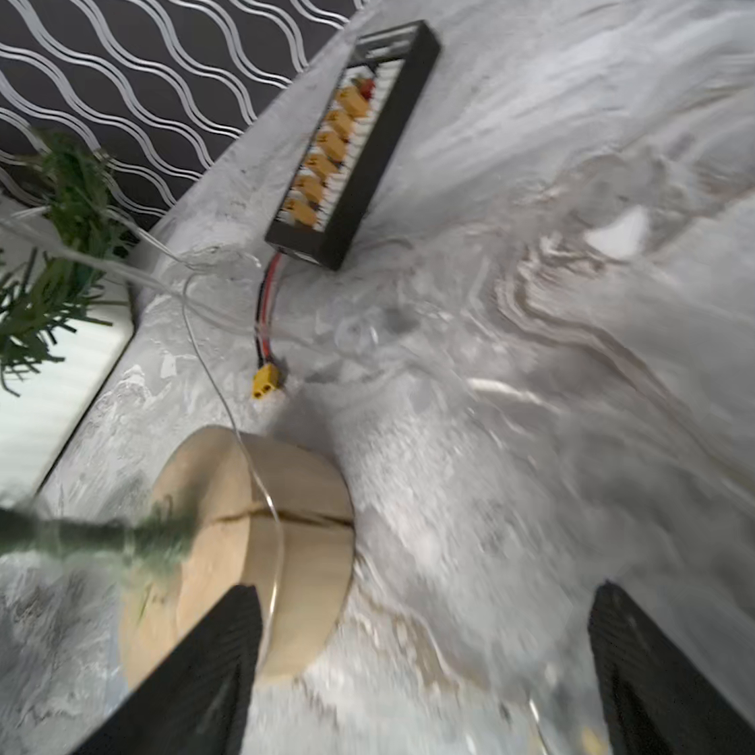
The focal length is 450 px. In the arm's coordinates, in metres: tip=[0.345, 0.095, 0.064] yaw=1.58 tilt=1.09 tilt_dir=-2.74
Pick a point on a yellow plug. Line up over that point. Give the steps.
Yellow plug: pixel (269, 376)
Spot straight below the gripper: (545, 616)
Error right in the picture: about -0.148 m
Error up in the picture: about 0.111 m
Picture right, in the arm's axes = (cos(yaw), sin(yaw)) = (cos(1.58), sin(1.58)) = (-0.009, 1.000)
Picture up, in the arm's axes = (-sin(yaw), cos(yaw)) = (-1.000, -0.009)
Move = error right * picture right + error up * picture up = -0.148 * (-0.009, 1.000) + 0.111 * (-1.000, -0.009) = (-0.110, -0.149) m
New position = tip + move = (0.345, 0.095) + (-0.110, -0.149) = (0.235, -0.054) m
Distance to move = sqrt((-0.110)^2 + (-0.149)^2) = 0.185 m
Lined up before the move (within 0.02 m)? 0.185 >= 0.02, so no
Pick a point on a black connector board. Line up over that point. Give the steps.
Black connector board: pixel (391, 62)
Spot straight below the gripper: (545, 616)
Error right in the picture: about -0.052 m
Error up in the picture: about 0.270 m
Picture right, in the arm's axes = (cos(yaw), sin(yaw)) = (cos(1.58), sin(1.58)) = (-0.009, 1.000)
Picture up, in the arm's axes = (-sin(yaw), cos(yaw)) = (-1.000, -0.009)
Move = error right * picture right + error up * picture up = -0.052 * (-0.009, 1.000) + 0.270 * (-1.000, -0.009) = (-0.270, -0.054) m
New position = tip + move = (0.345, 0.095) + (-0.270, -0.054) = (0.075, 0.041) m
Distance to move = sqrt((-0.270)^2 + (-0.054)^2) = 0.275 m
Lined up before the move (within 0.02 m)? 0.275 >= 0.02, so no
